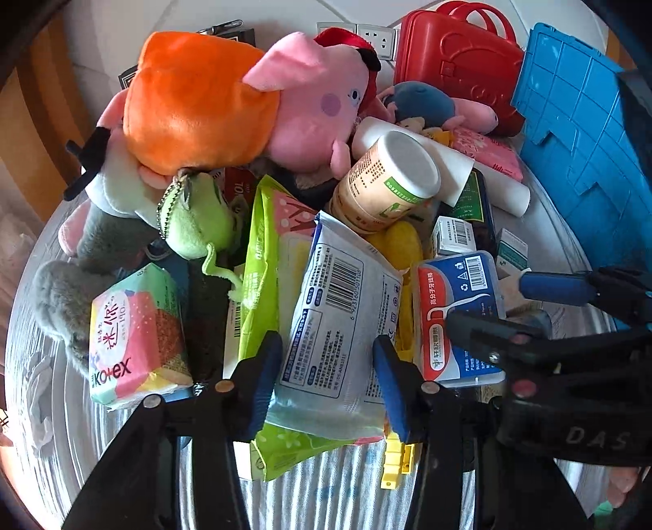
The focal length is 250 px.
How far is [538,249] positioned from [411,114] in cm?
25.4

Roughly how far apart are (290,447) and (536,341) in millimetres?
107

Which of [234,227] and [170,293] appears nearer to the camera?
[170,293]

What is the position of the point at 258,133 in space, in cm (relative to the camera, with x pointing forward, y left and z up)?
(14.3, 4.4, 9.4)

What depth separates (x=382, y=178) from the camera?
0.474 feet

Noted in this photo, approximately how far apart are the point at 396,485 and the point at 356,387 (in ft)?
0.326

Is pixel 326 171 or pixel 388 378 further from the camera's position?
pixel 326 171

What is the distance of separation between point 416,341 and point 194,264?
0.149 m

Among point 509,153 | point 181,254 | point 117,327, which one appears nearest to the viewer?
point 117,327

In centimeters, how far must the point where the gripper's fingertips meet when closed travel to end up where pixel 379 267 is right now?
5.3

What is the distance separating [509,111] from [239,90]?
1.713ft

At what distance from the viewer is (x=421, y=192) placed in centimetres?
14.2

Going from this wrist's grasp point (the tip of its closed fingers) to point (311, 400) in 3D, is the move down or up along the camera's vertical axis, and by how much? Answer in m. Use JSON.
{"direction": "down", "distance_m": 0.019}

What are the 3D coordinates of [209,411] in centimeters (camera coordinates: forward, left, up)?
(6.2, 3.5, -4.1)

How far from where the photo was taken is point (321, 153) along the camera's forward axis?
0.173 metres

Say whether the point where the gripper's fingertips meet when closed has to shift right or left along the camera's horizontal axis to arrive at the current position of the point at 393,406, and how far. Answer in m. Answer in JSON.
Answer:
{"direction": "right", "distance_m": 0.025}

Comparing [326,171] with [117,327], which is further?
[326,171]

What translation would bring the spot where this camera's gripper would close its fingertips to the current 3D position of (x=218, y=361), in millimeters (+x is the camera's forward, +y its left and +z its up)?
(2, 63, -15)

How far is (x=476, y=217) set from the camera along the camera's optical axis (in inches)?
7.50

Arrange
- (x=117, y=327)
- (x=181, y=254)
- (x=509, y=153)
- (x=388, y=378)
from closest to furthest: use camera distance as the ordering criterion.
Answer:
(x=388, y=378), (x=117, y=327), (x=181, y=254), (x=509, y=153)

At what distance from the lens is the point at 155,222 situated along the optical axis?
0.159 meters

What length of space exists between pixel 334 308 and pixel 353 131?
14.7 centimetres

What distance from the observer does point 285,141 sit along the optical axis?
0.157m

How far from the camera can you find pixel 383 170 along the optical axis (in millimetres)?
140

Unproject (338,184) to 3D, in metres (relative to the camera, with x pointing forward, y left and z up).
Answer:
(0.193, -0.010, 0.074)

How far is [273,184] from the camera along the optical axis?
0.528 feet

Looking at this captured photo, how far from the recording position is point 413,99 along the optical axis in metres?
0.278
